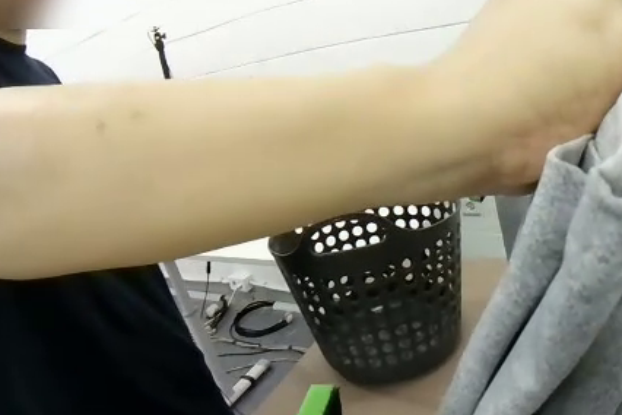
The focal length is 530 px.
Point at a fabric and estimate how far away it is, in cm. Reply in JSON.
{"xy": [86, 368], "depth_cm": 48.8}
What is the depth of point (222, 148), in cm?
18.3
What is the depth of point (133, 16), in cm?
222.6
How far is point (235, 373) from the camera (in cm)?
208.8
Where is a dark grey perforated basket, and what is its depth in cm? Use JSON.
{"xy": [374, 273], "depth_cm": 54.7}
